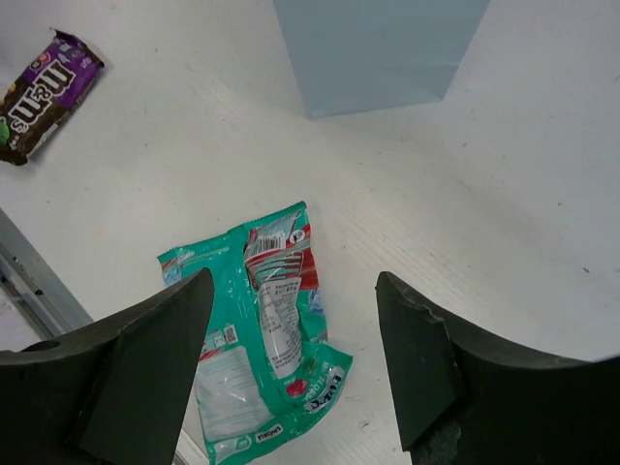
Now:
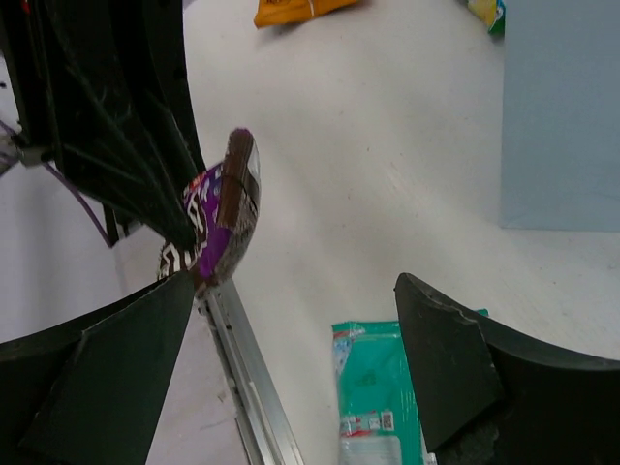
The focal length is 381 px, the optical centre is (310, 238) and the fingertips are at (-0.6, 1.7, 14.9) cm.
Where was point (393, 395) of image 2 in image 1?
[231, 308]
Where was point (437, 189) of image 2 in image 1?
[240, 87]
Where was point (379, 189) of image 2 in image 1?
[178, 96]
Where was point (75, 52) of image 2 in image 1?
out of view
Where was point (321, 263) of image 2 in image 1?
[130, 193]
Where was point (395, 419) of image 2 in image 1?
[238, 330]
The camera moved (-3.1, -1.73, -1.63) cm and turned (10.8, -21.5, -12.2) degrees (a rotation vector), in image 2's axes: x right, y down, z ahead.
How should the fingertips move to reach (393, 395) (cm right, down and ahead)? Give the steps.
In image 1: (231, 308)
Lens distortion: small
Without the rotation = (231, 308) rotated by (-10.8, 21.5, 12.2) degrees = (353, 381)
Disparity in x = 353 - 393 = -40 px
Pixels from centre = 353 - 310 = 43 px
Depth = (focal length * move right - pixels from centre * move ahead) / disparity = (381 * (-3.1) - 43 * (-1.63)) / (-40) = (-1181.1 - (-70.09)) / (-40) = -1111.01 / (-40) = 27.8 cm
Right of the camera ~ 6.1 cm
Down from the camera ~ 11.6 cm
Offset = (right, down, depth) - fingertips = (6.1, 11.6, 27.8) - (-0.6, 1.7, 14.9) = (6.7, 9.9, 12.9) cm
Is that point where the fingertips would close? no
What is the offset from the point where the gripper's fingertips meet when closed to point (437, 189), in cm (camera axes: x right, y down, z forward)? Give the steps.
In image 1: (240, 87)
Lens distortion: small
Without the rotation = (240, 87) rotated by (-10.8, 21.5, 12.2) degrees = (409, 168)
Disparity in x = 409 - 437 = -28 px
Pixels from centre = 409 - 310 = 99 px
Depth = (focal length * move right - pixels from centre * move ahead) / disparity = (381 * (-3.1) - 99 * (-1.63)) / (-28) = (-1181.1 - (-161.37)) / (-28) = -1019.73 / (-28) = 36.4 cm
Right of the camera = (x - centre x) * depth / focal length = (437 - 310) * 36.4 / 381 = 12.1 cm
Down from the camera = (y - centre y) * depth / focal length = (189 - 238) * 36.4 / 381 = -4.7 cm
Offset = (right, down, depth) - fingertips = (12.1, -4.7, 36.4) - (-0.6, 1.7, 14.9) = (12.7, -6.4, 21.5) cm
Is that point where the fingertips would close? no
